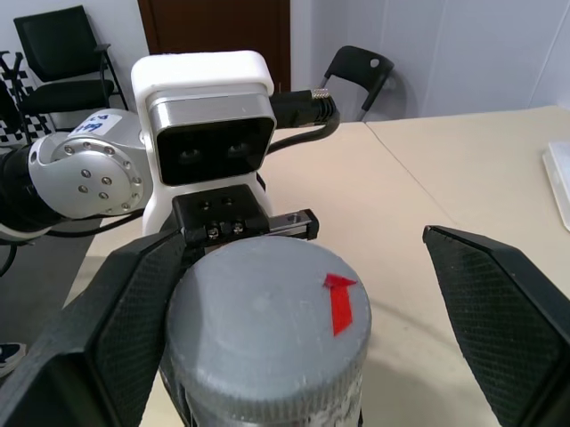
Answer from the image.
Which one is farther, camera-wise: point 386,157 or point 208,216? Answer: point 386,157
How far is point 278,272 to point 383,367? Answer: 219 mm
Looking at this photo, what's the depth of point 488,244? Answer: 78 mm
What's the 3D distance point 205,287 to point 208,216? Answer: 64 mm
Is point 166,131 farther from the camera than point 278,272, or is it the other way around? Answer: point 166,131
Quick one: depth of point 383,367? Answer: 262 mm
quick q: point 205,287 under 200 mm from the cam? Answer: yes
